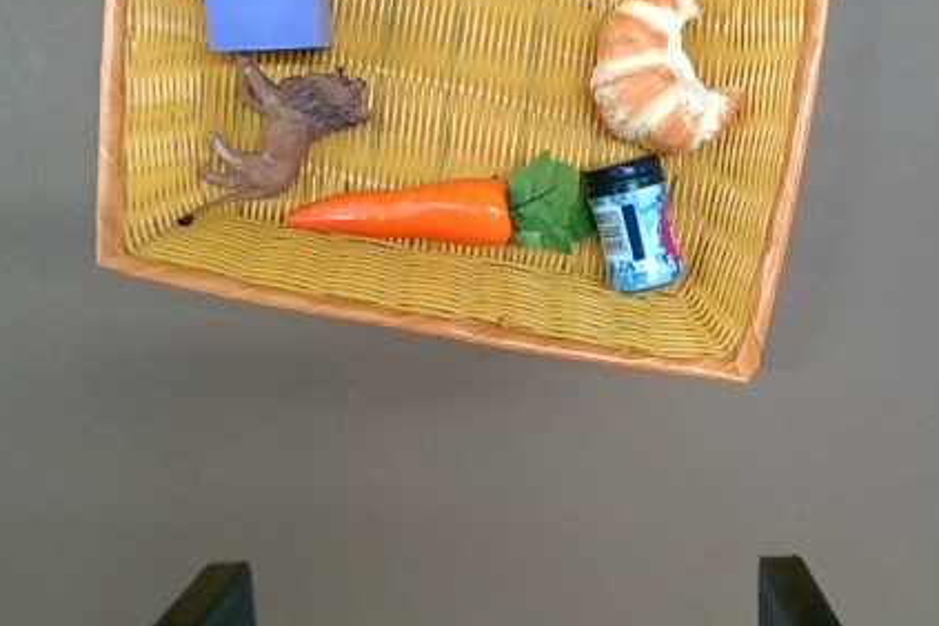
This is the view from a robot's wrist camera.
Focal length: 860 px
Query: Which way, and how far, should the hand shift sideways to be centered on the carrot at (456,211)?
A) 5.2cm to the right
B) 5.2cm to the left
Result: B
Query: Which way, and how far, should the hand shift sideways to be centered on the croissant?
A) 6.5cm to the right
B) 6.5cm to the left
Result: A
Query: What advance is still needed to bring the fingertips level with the croissant?
A) 18.1cm
B) 35.1cm
C) 9.4cm
Result: B
Query: in the cam frame, jaws up or down toward the croissant
A) down
B) up
Result: B
Query: Along the tool's pointing axis, how far past the tip is the carrot at (456,211)?
A) 137.2cm
B) 267.2cm
C) 70.5cm
D) 36.2cm
Result: D
